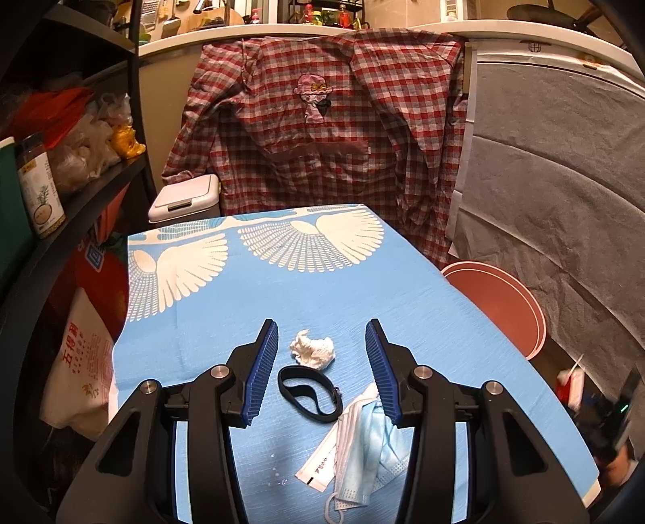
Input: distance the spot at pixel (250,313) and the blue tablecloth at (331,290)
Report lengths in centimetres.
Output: About 11.2cm
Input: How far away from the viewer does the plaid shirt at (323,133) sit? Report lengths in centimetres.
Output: About 63.8cm
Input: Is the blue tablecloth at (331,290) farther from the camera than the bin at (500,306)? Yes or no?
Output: No
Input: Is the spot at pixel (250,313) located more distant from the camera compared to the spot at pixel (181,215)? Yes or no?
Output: No
